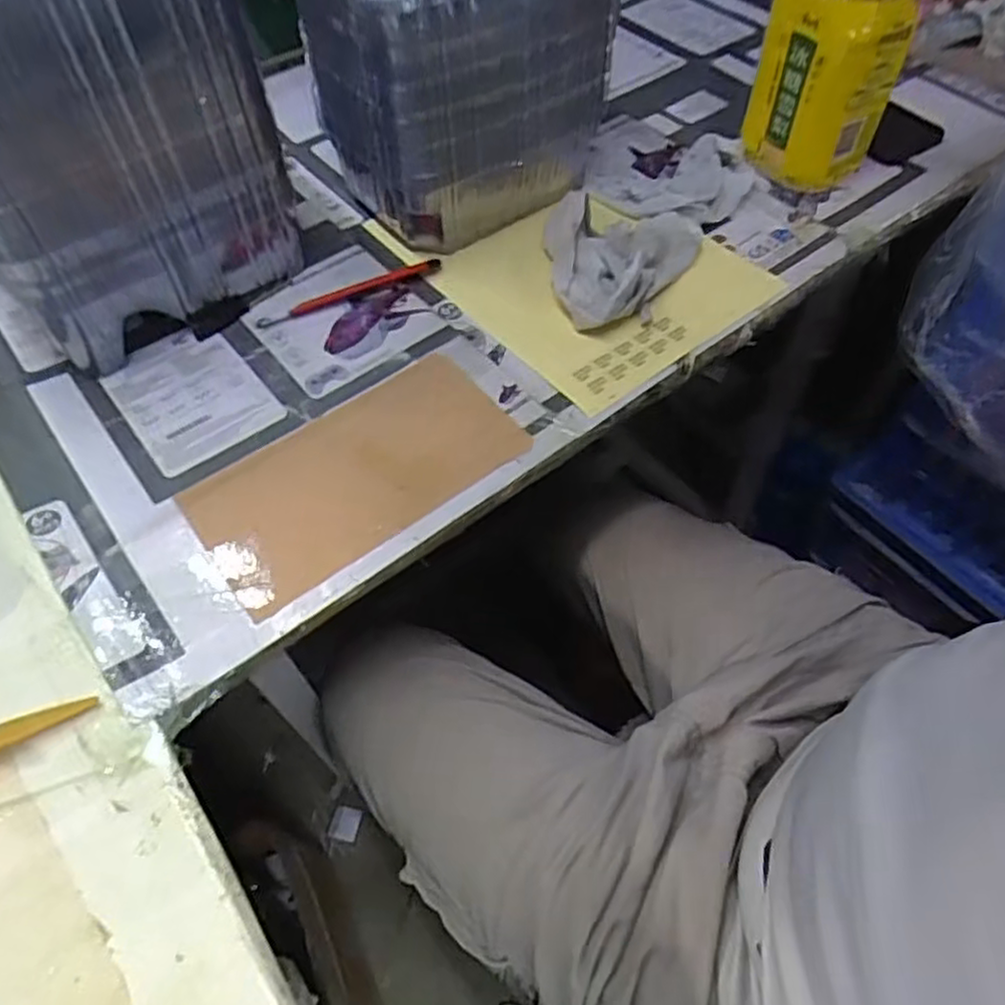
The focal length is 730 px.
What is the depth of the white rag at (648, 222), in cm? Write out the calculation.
Opposite edges: (718, 136), (572, 324)
Actual span across the view ≈ 19.5 cm
Span in the image = √((718 − 572)² + (324 − 136)²) = 238 px
Depth = focal length × actual span / span in the image = 730 × 19.5 / 238 = 59.8 cm
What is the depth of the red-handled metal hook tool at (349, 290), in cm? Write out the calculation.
Opposite edges: (256, 325), (441, 262)
Actual span across the view ≈ 15.2 cm
Span in the image = √((441 − 256)² + (325 − 262)²) = 195 px
Depth = focal length × actual span / span in the image = 730 × 15.2 / 195 = 56.9 cm
